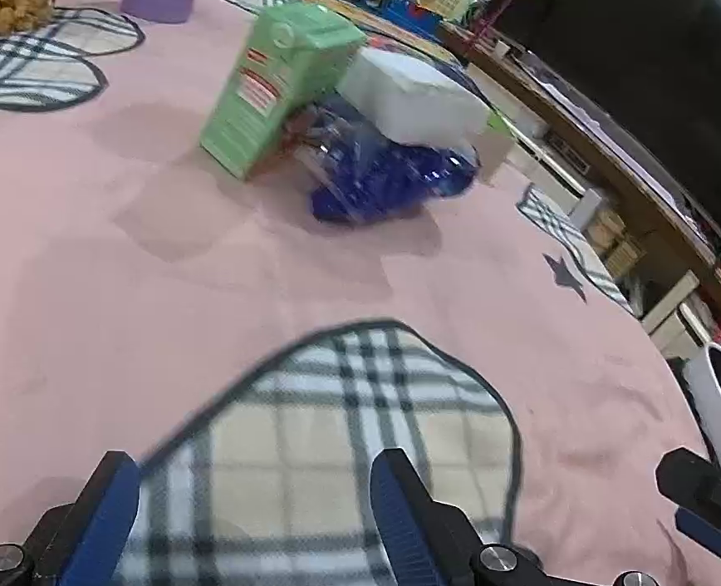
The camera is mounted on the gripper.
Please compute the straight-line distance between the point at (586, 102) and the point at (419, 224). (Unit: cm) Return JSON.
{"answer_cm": 146.1}
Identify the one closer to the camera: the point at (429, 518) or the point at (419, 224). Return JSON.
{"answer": "point at (429, 518)"}
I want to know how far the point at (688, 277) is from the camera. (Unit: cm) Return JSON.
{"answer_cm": 122.5}
